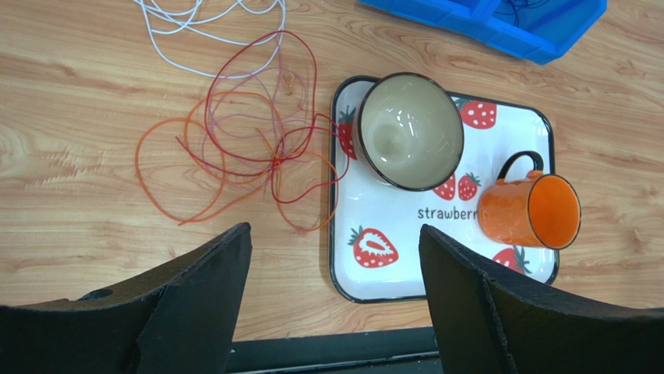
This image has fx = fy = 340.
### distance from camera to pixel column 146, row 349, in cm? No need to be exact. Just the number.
7

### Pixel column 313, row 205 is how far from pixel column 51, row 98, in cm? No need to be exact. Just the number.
27

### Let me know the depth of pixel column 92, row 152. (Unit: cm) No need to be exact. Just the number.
32

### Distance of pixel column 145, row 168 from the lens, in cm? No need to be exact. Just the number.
33

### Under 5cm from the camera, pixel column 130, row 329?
No.

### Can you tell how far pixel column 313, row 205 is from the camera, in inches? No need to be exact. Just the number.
15

